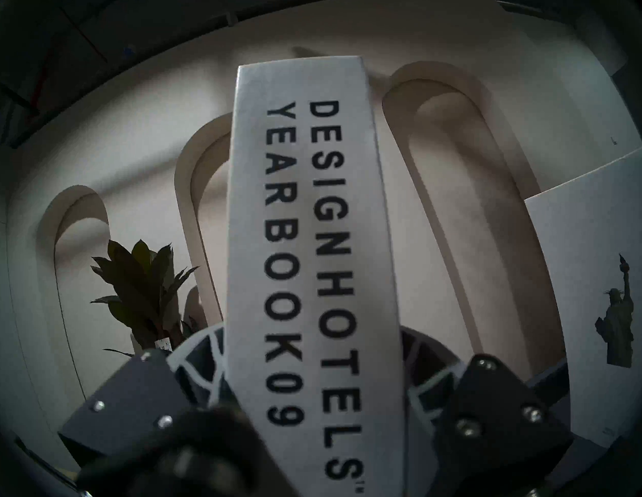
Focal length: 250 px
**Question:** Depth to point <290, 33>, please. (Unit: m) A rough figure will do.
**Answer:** about 1.5m

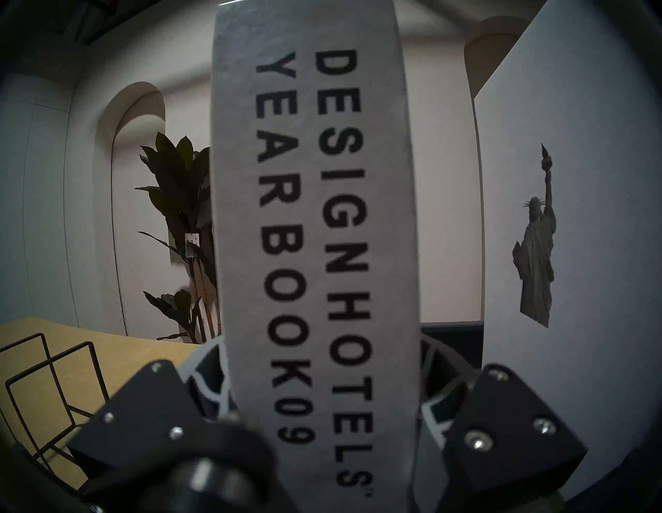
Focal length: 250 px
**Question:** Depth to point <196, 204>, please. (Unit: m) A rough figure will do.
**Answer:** about 1.3m

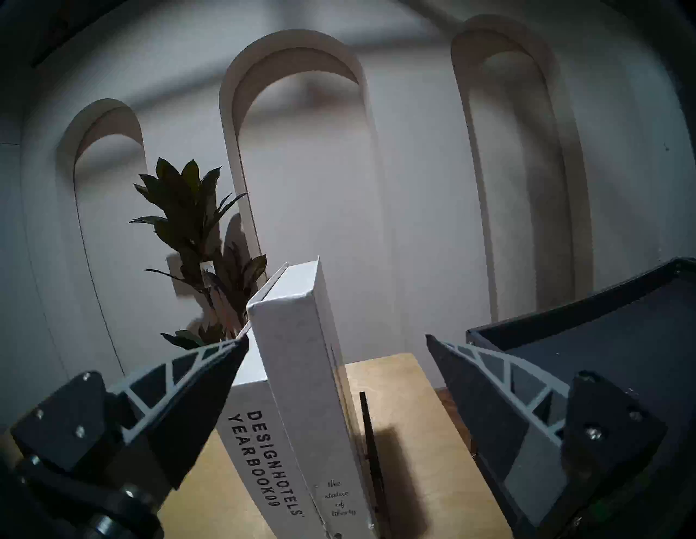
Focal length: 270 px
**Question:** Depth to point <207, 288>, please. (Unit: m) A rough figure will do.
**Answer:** about 1.3m

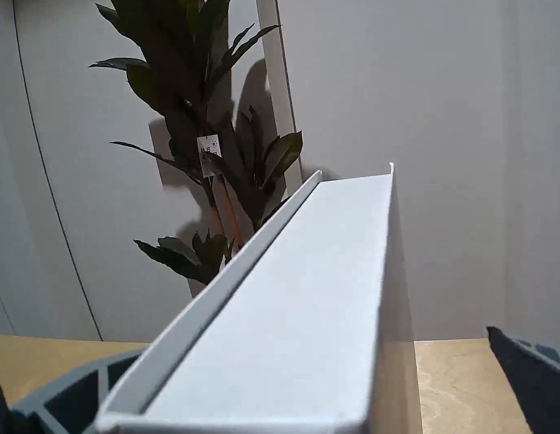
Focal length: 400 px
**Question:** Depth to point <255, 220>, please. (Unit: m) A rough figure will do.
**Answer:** about 1.4m

